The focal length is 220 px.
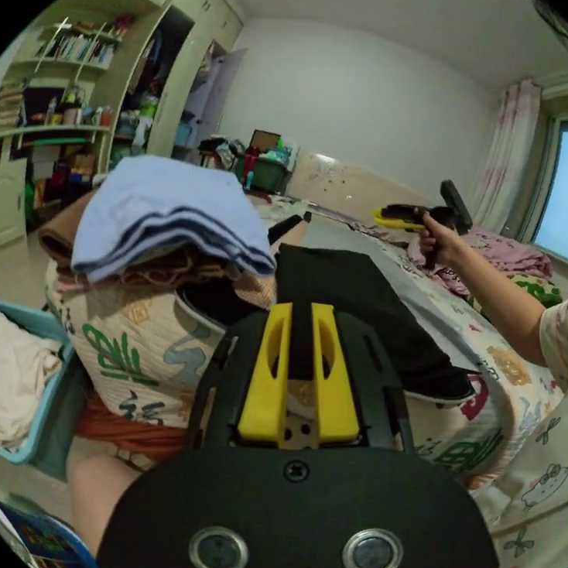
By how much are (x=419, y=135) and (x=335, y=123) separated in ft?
3.377

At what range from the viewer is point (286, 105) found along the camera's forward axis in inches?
86.31

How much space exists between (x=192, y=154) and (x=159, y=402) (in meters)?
3.284

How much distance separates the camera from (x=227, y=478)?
0.041 metres

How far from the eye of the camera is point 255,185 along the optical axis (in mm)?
2256

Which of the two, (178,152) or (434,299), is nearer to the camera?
(434,299)

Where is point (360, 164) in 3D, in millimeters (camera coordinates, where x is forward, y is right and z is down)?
(2259, 880, -1429)

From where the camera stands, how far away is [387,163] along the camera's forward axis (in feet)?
7.146

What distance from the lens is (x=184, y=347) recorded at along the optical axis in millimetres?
268

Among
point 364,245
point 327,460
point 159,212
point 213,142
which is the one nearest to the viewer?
point 327,460

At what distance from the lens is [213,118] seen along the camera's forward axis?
7.966 ft

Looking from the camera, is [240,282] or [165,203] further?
[240,282]

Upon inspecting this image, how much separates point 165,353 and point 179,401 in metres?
0.137

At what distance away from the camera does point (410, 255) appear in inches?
55.74

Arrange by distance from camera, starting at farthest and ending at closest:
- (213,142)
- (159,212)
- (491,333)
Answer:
(213,142), (491,333), (159,212)

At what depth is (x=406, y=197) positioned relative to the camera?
88.54 inches

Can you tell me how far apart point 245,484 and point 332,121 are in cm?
296.1

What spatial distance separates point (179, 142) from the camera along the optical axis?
241.5 cm

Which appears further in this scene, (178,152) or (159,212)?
(178,152)

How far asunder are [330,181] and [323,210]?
38.4 cm

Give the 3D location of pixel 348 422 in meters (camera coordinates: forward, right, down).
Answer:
(0.059, 0.020, 0.044)

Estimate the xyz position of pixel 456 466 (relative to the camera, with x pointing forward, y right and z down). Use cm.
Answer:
(24.1, 33.8, 35.8)

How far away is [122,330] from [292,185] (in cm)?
257.8
